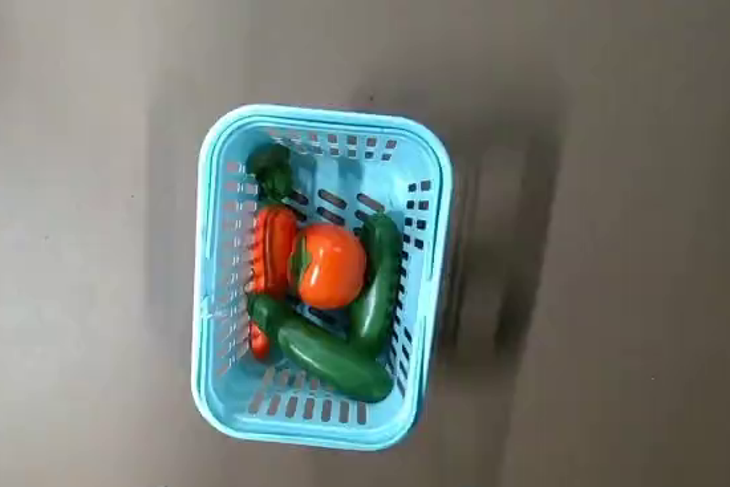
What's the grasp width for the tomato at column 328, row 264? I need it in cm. Roughly 7.7 cm.
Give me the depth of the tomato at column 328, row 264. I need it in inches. Its depth is about 18.8 in.
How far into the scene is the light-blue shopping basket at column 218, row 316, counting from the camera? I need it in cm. Roughly 45.0 cm from the viewpoint.
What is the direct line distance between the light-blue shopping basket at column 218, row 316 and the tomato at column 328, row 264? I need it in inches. About 4.4 in, straight-line.
